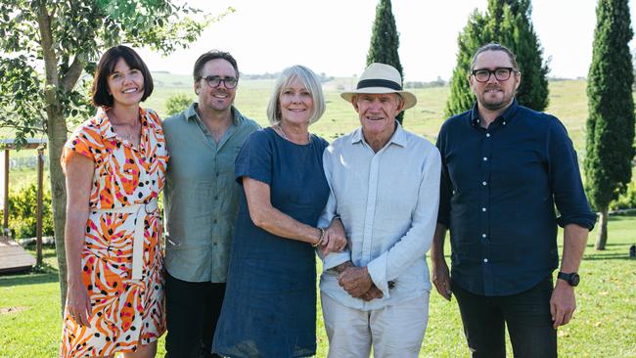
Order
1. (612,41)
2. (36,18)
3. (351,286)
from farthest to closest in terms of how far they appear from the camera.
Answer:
(612,41)
(36,18)
(351,286)

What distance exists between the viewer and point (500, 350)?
4043mm

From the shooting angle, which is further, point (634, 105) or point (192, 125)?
point (634, 105)

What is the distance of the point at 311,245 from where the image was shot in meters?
3.65

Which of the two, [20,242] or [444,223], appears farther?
[20,242]

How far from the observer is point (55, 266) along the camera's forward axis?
52.2 ft

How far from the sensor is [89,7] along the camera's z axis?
501 cm

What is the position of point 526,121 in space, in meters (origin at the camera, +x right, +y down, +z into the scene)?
(1.21, -0.33, 3.76)

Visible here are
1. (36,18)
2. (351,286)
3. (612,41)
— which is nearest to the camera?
(351,286)

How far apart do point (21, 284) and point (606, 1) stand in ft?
55.8

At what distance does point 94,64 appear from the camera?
199 inches

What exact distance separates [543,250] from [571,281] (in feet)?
0.74

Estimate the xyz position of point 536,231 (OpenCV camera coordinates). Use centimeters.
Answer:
(126, 30, 372)

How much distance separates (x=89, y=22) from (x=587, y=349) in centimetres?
549

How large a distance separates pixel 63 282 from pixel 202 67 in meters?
2.50

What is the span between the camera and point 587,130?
19.6 m

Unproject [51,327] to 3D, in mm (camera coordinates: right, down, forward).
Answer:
(-3042, 1691, 7395)

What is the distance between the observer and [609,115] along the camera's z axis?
1889 cm

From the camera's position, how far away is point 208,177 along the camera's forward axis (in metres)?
3.86

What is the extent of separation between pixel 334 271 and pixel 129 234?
1167 millimetres

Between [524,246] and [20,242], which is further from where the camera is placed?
[20,242]

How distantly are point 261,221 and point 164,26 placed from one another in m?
3.28

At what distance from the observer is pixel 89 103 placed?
5.34 metres
